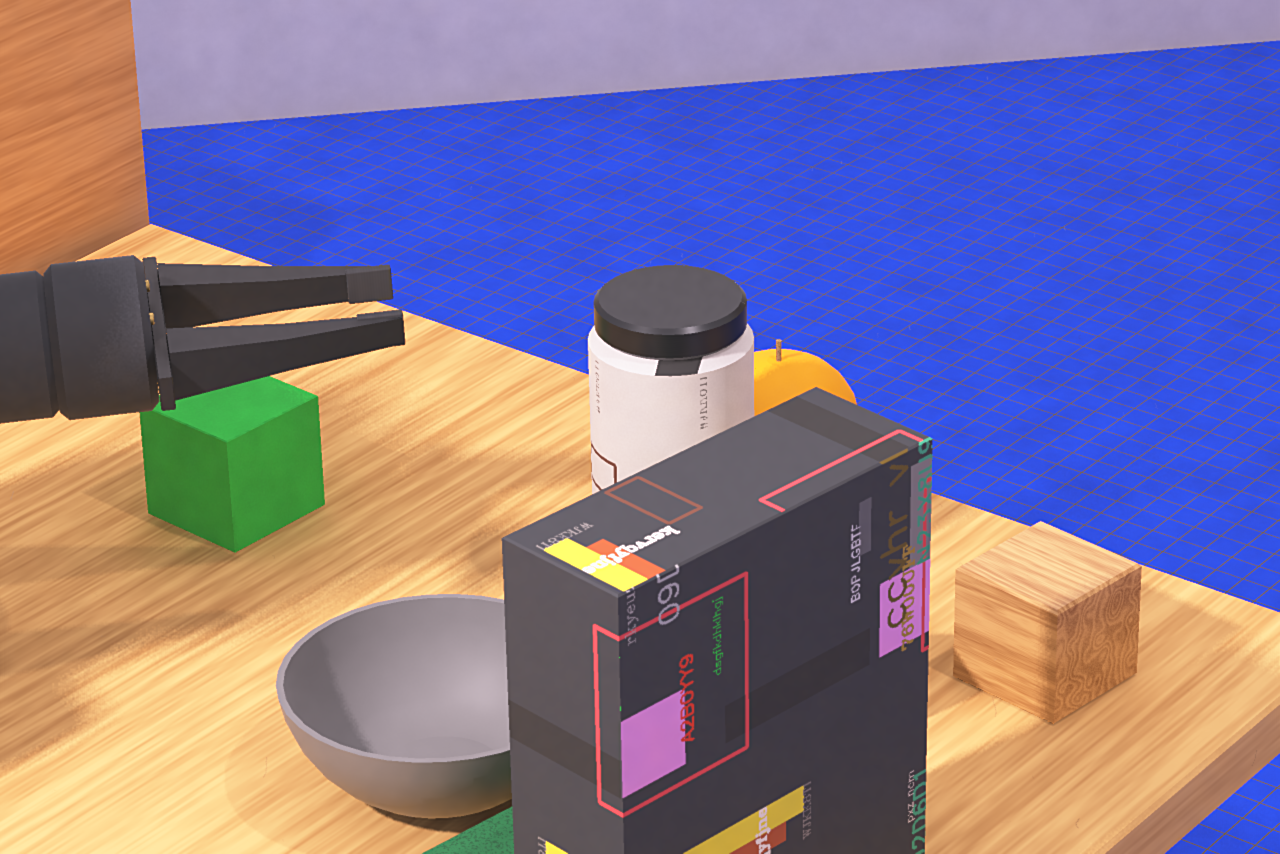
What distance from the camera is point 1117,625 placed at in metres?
1.676

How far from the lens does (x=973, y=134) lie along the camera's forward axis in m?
4.345

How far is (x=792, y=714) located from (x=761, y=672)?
0.030 m

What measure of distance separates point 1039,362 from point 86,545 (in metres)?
2.148

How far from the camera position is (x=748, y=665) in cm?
144.2

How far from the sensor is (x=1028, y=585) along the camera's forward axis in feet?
5.445

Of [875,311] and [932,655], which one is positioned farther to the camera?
[875,311]

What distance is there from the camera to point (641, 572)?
139.0 centimetres

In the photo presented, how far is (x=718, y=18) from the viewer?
14.577ft

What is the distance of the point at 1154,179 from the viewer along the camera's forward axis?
4.233m

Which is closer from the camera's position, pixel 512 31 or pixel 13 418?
pixel 13 418

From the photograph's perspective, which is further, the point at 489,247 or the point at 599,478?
the point at 489,247

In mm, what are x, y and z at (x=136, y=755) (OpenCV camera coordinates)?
(-210, 137, 1659)

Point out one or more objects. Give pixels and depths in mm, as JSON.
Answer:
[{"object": "bowl", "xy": [406, 703], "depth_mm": 1669}, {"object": "cube", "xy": [234, 461], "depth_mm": 1788}]

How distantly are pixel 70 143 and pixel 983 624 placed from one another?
2.094ft

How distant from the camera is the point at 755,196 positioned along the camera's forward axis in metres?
4.213

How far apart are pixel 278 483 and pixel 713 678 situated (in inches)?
17.14

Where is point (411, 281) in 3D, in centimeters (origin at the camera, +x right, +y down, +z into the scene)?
(-23.2, -14.8, 404.7)
